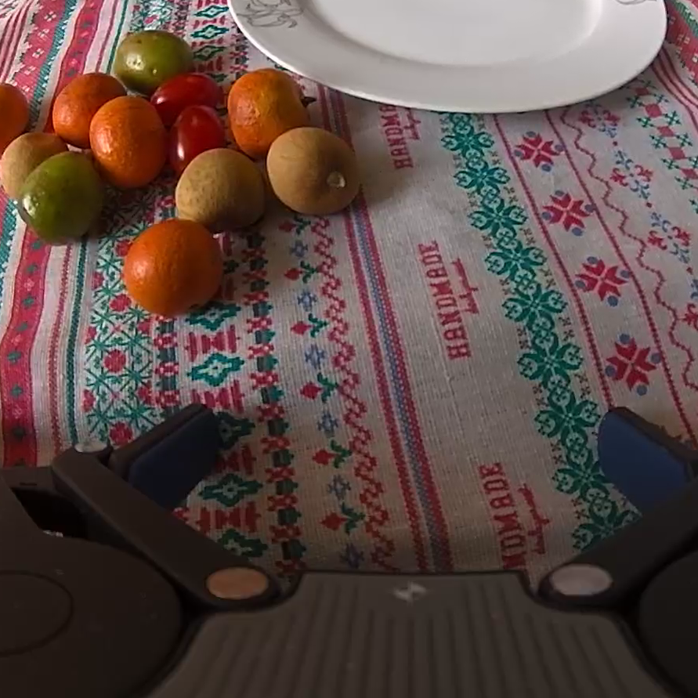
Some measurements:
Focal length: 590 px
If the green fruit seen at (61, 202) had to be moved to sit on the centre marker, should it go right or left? right
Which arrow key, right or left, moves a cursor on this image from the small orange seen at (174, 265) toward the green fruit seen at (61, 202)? left
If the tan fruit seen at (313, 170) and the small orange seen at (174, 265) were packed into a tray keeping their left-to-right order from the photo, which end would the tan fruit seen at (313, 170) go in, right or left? right
